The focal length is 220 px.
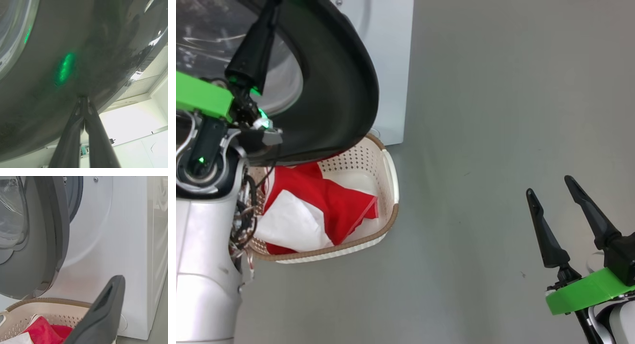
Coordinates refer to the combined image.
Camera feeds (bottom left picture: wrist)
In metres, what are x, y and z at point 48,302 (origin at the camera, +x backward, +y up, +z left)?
(-0.647, -0.116, 0.089)

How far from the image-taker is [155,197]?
44.2 centimetres

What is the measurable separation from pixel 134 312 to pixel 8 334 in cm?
32.0

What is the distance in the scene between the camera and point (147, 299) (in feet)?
1.718

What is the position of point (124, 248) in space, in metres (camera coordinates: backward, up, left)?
(-0.465, 0.024, -0.081)

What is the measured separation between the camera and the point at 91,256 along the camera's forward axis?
51.6cm

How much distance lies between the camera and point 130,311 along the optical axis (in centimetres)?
56.1

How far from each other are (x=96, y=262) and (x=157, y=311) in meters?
0.338

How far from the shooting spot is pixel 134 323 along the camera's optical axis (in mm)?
584

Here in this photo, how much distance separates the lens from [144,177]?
368mm

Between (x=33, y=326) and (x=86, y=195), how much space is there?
351 mm

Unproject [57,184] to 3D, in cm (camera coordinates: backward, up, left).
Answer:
(-30.7, 9.7, 3.2)

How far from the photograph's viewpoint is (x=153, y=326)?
2.196 feet

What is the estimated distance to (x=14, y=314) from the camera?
25.66 inches

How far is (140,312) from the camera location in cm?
54.9
